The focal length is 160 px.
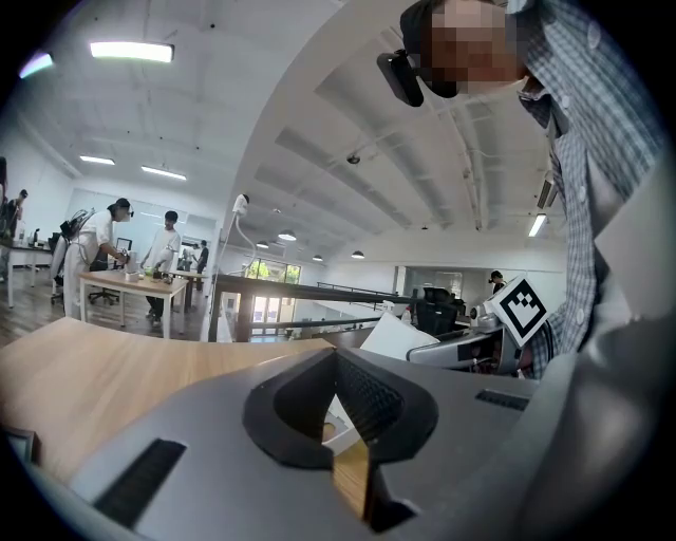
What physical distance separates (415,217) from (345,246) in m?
2.929

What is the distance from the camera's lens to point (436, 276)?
5.220m

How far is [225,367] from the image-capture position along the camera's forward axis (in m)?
0.381

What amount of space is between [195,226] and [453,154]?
20.816ft

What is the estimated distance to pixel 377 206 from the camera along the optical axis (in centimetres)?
432.2

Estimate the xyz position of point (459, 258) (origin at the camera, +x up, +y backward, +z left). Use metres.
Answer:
(0.391, -4.312, -3.901)

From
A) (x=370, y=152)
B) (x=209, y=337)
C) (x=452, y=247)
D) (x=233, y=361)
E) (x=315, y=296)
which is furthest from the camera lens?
(x=452, y=247)

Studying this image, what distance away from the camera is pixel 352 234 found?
6.257 m

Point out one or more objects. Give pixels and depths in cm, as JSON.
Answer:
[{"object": "tissue pack", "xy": [397, 336], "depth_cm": 19.7}]

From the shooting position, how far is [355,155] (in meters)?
2.048

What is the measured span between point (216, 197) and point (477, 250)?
8084 mm

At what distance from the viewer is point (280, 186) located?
12.871 ft

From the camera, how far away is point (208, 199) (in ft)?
12.022

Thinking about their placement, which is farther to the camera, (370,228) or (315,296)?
(370,228)

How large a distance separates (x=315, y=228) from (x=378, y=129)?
4355 millimetres

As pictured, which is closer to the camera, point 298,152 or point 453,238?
point 298,152

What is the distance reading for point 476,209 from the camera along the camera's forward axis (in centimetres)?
305.4

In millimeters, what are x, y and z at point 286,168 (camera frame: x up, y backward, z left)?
(2426, -3314, 1184)
